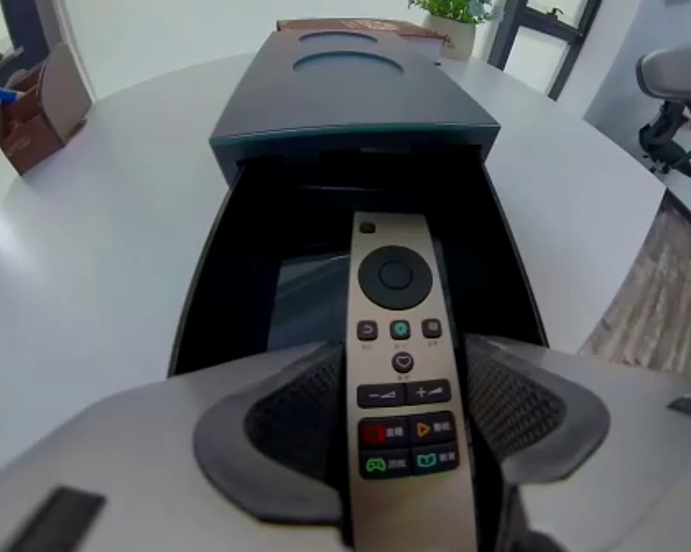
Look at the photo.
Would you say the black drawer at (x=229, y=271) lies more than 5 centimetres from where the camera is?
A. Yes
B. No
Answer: A. Yes
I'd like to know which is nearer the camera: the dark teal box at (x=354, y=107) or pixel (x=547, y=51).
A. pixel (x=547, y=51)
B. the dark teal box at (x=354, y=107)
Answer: B. the dark teal box at (x=354, y=107)
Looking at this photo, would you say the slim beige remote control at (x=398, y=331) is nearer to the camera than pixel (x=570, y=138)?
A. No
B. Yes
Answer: B. Yes
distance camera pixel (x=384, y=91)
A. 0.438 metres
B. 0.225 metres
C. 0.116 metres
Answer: C. 0.116 metres
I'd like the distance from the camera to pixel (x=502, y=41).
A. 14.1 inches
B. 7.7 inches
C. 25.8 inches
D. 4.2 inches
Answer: C. 25.8 inches
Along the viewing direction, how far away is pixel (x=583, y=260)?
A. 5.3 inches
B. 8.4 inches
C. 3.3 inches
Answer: A. 5.3 inches
